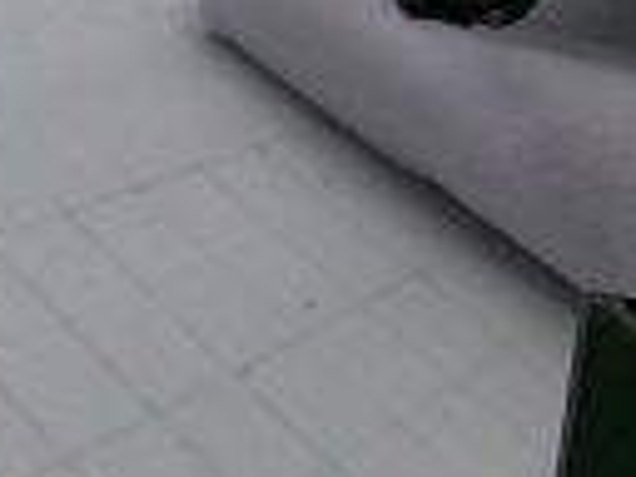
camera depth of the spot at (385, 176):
26.2cm
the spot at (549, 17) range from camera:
26.5cm
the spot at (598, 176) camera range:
23.2cm
